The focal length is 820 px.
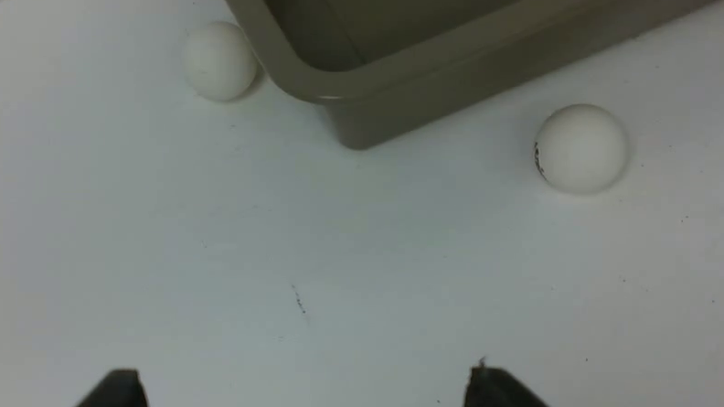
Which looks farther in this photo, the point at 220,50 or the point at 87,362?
the point at 220,50

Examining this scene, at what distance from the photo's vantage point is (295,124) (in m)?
0.437

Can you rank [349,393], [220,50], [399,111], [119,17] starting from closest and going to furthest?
[349,393] → [399,111] → [220,50] → [119,17]

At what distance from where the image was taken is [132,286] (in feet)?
1.273

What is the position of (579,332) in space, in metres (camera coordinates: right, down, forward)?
(0.094, 0.057, 0.372)

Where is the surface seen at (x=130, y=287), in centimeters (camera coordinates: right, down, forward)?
(-11.1, 4.0, 38.8)

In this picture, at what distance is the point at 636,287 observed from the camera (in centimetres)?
38.2

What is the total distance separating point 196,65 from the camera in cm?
42.7

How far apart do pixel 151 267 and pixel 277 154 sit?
88 millimetres

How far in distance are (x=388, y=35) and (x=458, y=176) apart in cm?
9.7

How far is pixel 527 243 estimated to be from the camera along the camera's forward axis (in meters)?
0.395

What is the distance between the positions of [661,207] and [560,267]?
0.058 metres

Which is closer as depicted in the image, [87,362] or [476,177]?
[87,362]

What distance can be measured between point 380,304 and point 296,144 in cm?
10.0

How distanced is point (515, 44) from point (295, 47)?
13.7 centimetres

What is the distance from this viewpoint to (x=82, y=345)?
0.373 metres

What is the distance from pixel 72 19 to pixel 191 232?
172 mm

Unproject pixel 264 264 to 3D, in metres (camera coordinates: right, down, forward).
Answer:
(-0.047, 0.029, 0.393)

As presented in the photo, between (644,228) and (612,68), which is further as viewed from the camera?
(612,68)

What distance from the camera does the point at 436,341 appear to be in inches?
14.58

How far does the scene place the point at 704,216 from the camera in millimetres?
400

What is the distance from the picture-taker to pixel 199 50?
42.5 cm

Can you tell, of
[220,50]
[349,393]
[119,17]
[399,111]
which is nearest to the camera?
[349,393]
